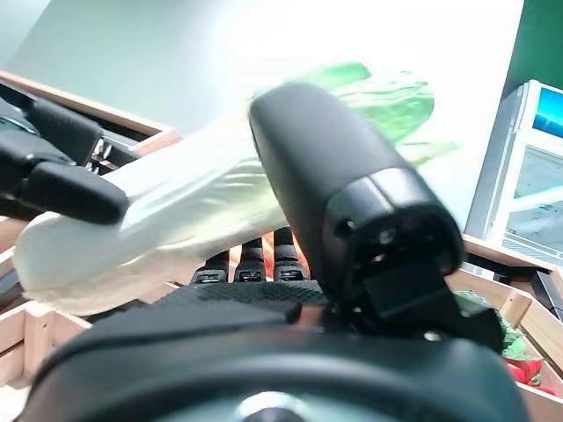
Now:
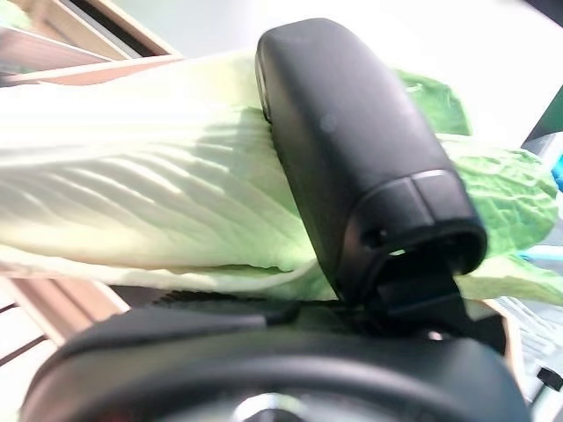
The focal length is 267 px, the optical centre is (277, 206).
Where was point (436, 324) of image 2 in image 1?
on the gripper
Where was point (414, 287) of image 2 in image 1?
on the gripper
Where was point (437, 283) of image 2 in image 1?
on the gripper
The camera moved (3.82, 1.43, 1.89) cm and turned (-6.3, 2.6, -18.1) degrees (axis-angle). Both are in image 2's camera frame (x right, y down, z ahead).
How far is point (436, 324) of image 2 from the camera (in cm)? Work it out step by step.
Same point in image 1: it moves with the camera, so can't triangulate
Depth by eye ≈ 5.4 cm
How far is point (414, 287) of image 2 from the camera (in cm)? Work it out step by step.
Same point in image 1: it moves with the camera, so can't triangulate
Depth by eye ≈ 5.6 cm
